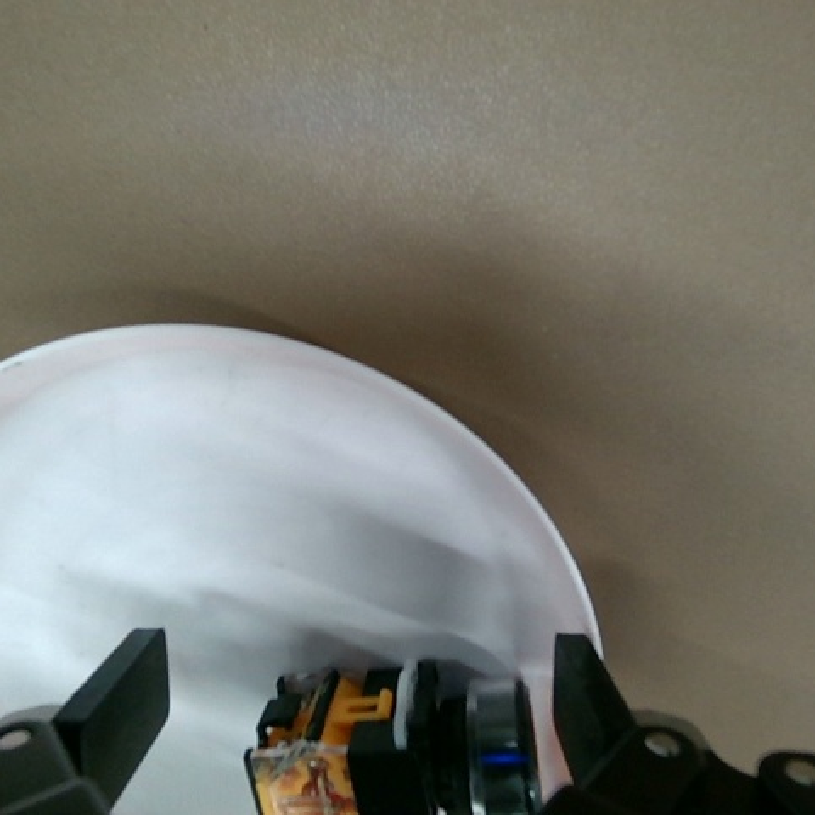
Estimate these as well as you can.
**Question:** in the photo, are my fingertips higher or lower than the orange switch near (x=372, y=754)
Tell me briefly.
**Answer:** In the photo, the fingertips appear higher than the orange switch near (x=372, y=754).

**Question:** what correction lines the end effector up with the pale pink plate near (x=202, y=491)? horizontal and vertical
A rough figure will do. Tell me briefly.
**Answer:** Go 0.04 m left and 0.04 m up.

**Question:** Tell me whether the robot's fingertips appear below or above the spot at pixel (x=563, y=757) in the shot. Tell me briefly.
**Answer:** The robot's fingertips appear above the spot at pixel (x=563, y=757) in the shot.

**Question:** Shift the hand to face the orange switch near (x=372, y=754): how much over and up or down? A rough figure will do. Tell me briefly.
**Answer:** Slide 0.00 m right and 0.01 m down.

